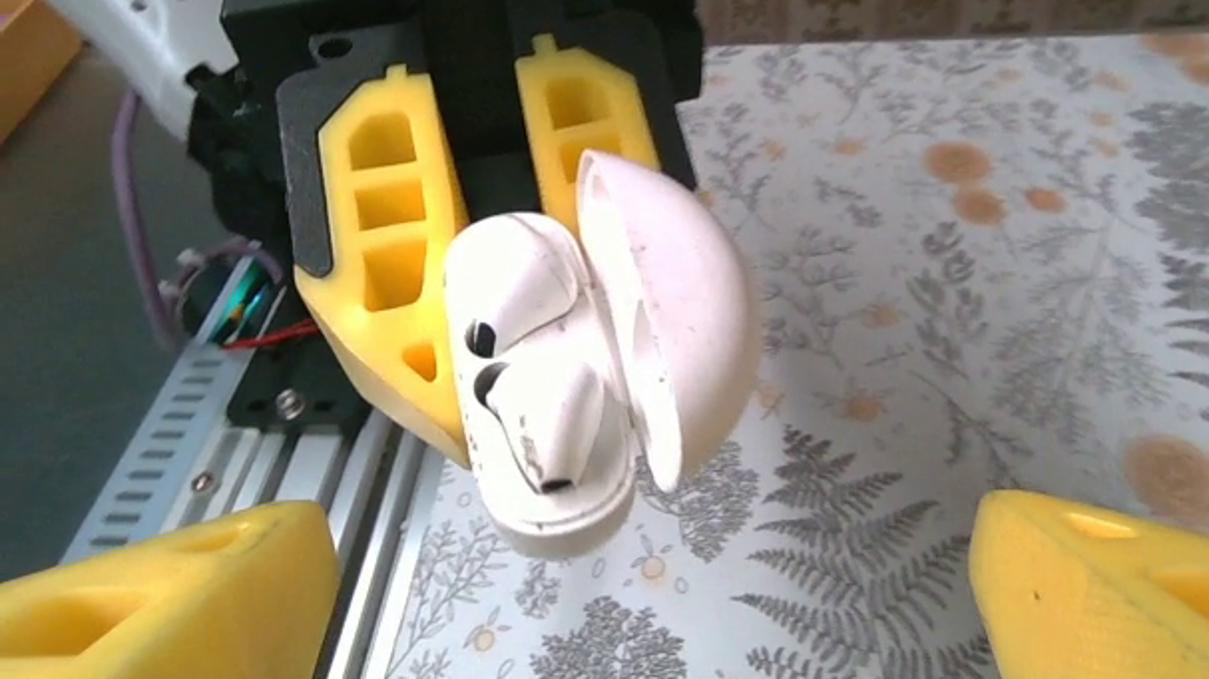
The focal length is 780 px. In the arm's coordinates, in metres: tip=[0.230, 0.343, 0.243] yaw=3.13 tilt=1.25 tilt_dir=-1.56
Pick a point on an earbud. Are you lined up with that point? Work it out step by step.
Earbud: pixel (546, 397)
Going straight down, the gripper lands at: (653, 534)
Gap right in the picture ≈ -0.012 m
Gap up in the picture ≈ 0.013 m
Picture right, in the arm's axes = (cos(yaw), sin(yaw)) = (cos(3.13), sin(3.13)) = (-1.000, 0.012)
Picture up, in the arm's axes = (-sin(yaw), cos(yaw)) = (-0.012, -1.000)
Move = gap right × picture right + gap up × picture up = -0.012 × (-1.000, 0.012) + 0.013 × (-0.012, -1.000) = (0.012, -0.013) m
Target = tip + move = (0.230, 0.343) + (0.012, -0.013) = (0.242, 0.330) m
Distance to move = √(0.012² + (-0.013)²) = 0.018 m
Lined up (within 0.02 m)? 0.018 < 0.02, so yes
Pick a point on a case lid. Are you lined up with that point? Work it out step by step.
Case lid: pixel (666, 263)
Going straight down, the gripper lands at: (653, 534)
Gap right in the picture ≈ 0.003 m
Gap up in the picture ≈ 0.023 m
Picture right, in the arm's axes = (cos(yaw), sin(yaw)) = (cos(3.13), sin(3.13)) = (-1.000, 0.012)
Picture up, in the arm's axes = (-sin(yaw), cos(yaw)) = (-0.012, -1.000)
Move = gap right × picture right + gap up × picture up = 0.003 × (-1.000, 0.012) + 0.023 × (-0.012, -1.000) = (-0.003, -0.023) m
Target = tip + move = (0.230, 0.343) + (-0.003, -0.023) = (0.227, 0.320) m
Distance to move = √((-0.003)² + (-0.023)²) = 0.023 m
Lined up (within 0.02 m)? 0.023 ≥ 0.02, so no
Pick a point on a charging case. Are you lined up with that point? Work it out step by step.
Charging case: pixel (662, 323)
Going straight down, the gripper lands at: (653, 534)
Gap right in the picture ≈ 0.002 m
Gap up in the picture ≈ 0.015 m
Picture right, in the arm's axes = (cos(yaw), sin(yaw)) = (cos(3.13), sin(3.13)) = (-1.000, 0.012)
Picture up, in the arm's axes = (-sin(yaw), cos(yaw)) = (-0.012, -1.000)
Move = gap right × picture right + gap up × picture up = 0.002 × (-1.000, 0.012) + 0.015 × (-0.012, -1.000) = (-0.002, -0.015) m
Target = tip + move = (0.230, 0.343) + (-0.002, -0.015) = (0.228, 0.328) m
Distance to move = √((-0.002)² + (-0.015)²) = 0.015 m
Lined up (within 0.02 m)? 0.015 < 0.02, so yes
